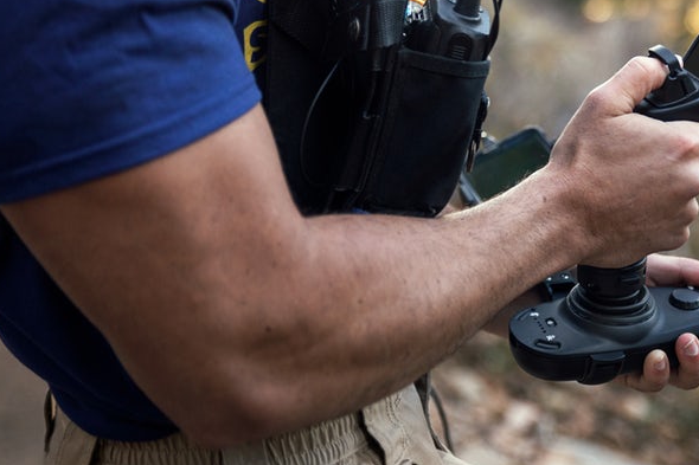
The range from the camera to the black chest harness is 1.009 meters.
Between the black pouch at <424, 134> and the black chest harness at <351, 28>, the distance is 0.086 meters.
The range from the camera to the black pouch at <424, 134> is 1.035 meters.
